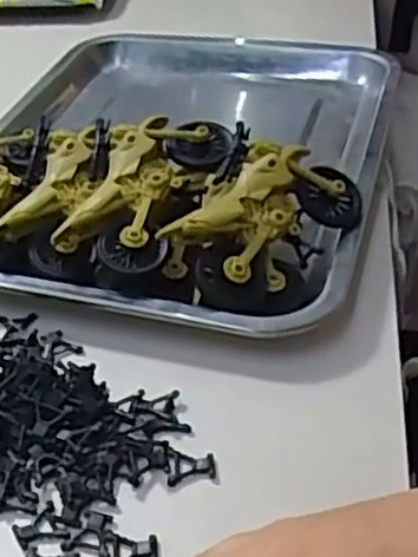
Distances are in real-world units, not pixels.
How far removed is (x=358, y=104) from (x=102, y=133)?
0.826 ft

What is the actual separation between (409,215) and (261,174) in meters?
0.573

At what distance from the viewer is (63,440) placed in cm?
33.3

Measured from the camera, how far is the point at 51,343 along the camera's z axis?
0.397 metres

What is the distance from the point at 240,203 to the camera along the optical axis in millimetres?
417

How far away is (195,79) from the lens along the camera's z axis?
2.202 ft

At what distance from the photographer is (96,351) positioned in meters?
0.392

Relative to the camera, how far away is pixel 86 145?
0.454 m

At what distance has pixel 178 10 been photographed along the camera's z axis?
39.17 inches

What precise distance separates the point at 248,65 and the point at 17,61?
22.7 cm

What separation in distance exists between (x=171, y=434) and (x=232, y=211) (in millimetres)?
123

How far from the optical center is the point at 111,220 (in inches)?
16.51

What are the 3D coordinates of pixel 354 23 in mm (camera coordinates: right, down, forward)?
(157, -281, 936)

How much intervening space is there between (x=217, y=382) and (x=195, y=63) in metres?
0.374

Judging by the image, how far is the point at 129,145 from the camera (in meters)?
0.442

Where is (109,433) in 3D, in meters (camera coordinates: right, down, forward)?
(-0.045, 0.070, 0.340)

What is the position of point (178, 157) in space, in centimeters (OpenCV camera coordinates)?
(-1.8, -6.7, 45.1)
